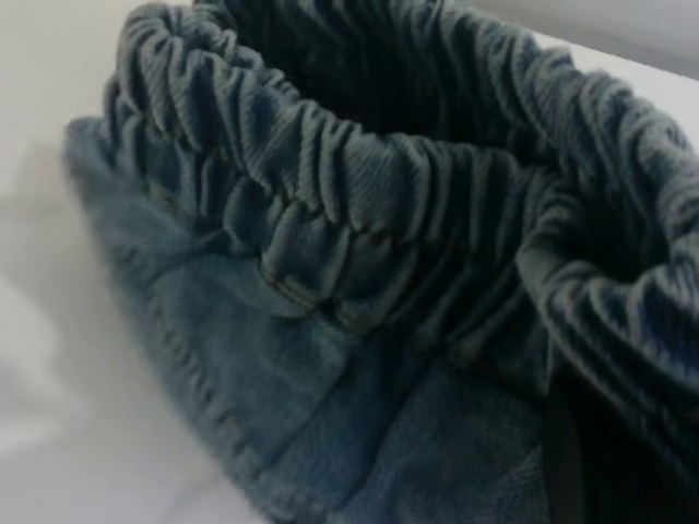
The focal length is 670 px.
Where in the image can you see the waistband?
(360, 207)

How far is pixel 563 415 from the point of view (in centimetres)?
11.4

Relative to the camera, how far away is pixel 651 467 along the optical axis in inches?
3.75

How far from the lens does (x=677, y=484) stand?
9.2 cm

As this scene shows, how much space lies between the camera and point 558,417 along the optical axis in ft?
0.38

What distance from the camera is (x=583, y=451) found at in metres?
0.10

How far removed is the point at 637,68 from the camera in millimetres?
692

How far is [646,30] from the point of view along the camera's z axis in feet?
2.44
